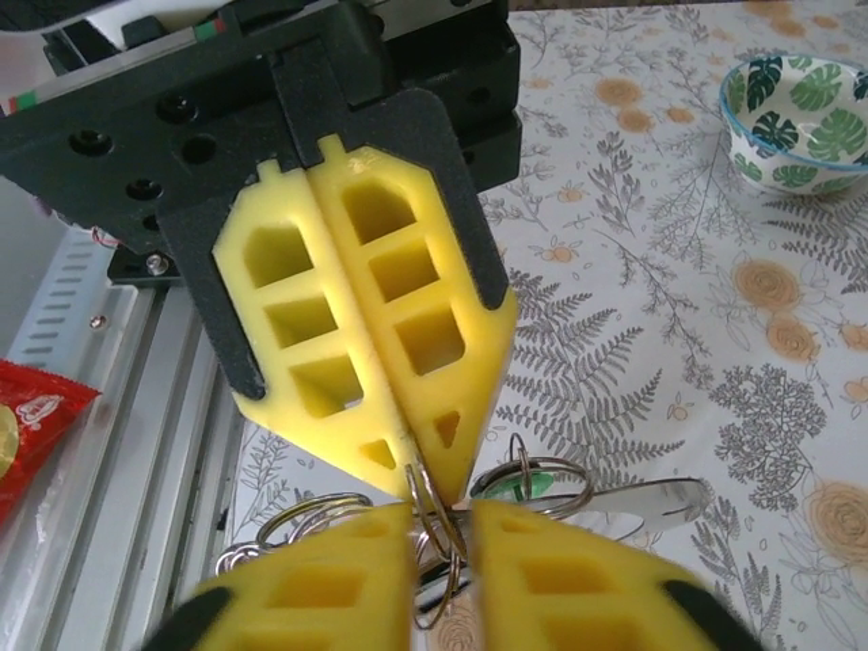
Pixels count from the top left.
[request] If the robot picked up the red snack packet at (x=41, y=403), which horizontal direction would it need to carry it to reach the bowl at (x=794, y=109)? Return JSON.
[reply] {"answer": "right"}
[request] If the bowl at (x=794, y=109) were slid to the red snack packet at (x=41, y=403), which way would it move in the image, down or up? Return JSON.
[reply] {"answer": "down"}
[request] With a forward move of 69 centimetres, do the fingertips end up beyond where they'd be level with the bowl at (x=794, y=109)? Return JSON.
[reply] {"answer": true}
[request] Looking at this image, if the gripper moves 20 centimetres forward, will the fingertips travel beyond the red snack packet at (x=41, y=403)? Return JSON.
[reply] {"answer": true}
